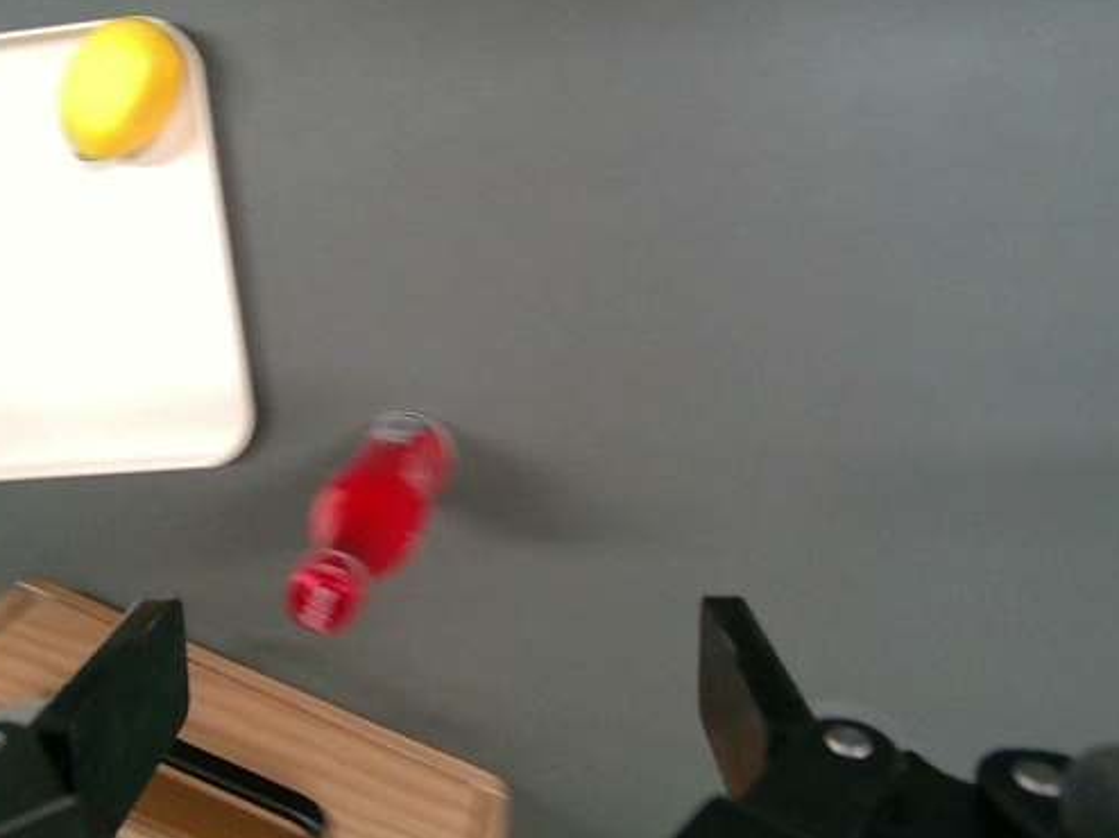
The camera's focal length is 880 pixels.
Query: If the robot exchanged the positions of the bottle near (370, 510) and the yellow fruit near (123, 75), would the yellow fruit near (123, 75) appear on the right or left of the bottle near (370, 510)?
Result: right
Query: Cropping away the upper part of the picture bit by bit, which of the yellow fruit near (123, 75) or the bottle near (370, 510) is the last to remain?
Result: the bottle
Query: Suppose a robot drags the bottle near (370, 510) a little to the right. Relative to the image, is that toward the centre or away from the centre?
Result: toward the centre
